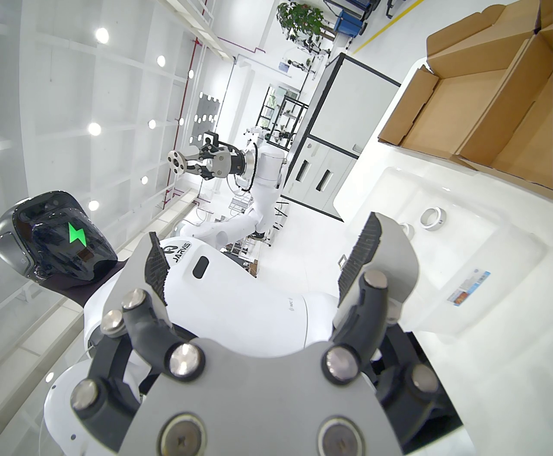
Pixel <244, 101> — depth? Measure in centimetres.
About 600.1 centimetres

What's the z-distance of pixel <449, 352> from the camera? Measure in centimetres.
About 29.2 centimetres

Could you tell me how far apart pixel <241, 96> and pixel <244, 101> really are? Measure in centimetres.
About 16.3 centimetres

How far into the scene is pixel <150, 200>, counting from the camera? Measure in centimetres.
About 599.8 centimetres

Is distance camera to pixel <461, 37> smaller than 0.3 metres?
Nope

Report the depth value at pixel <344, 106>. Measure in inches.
About 37.4 inches

